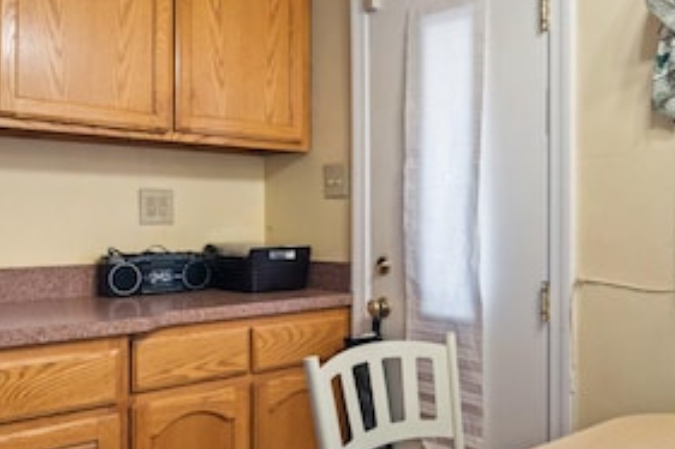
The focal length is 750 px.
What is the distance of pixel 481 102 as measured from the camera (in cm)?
218

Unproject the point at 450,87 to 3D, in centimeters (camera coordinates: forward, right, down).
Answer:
(229, 36, -43)

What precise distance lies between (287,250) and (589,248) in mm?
1146

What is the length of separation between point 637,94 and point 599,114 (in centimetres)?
12

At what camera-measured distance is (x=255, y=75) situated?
9.02 ft

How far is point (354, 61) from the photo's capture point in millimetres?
2653

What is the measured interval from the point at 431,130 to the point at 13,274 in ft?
4.56

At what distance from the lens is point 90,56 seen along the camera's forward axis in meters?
2.39

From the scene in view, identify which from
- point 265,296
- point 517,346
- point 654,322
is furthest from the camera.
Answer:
point 265,296

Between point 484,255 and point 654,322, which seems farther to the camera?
point 484,255

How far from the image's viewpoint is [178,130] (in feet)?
8.48

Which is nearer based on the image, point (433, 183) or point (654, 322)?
point (654, 322)

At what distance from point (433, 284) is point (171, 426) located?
33.6 inches

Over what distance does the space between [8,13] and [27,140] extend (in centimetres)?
49

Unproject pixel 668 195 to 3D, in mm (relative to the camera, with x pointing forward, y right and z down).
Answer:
(1744, 813, -70)

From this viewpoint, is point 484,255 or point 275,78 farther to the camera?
point 275,78

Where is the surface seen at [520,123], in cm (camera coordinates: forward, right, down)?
(209, 53, -29)

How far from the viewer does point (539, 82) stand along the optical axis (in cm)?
204

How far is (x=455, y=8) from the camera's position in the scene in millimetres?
2271

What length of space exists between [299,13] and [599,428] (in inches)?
77.1

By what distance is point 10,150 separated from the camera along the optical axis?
2601mm

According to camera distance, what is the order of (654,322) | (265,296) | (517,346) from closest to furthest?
(654,322) → (517,346) → (265,296)

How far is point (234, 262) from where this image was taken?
8.95ft
